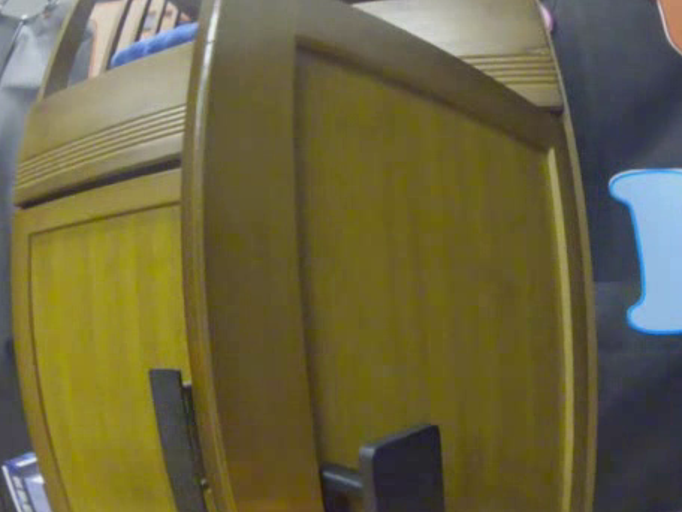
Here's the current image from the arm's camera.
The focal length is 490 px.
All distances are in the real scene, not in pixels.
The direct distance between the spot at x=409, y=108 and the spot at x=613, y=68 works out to 21.2 inches.
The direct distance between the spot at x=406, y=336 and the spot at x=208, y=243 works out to 3.1 inches.
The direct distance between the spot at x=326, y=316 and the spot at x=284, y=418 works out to 1.5 inches.
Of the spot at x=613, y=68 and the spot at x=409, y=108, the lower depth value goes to the spot at x=409, y=108.
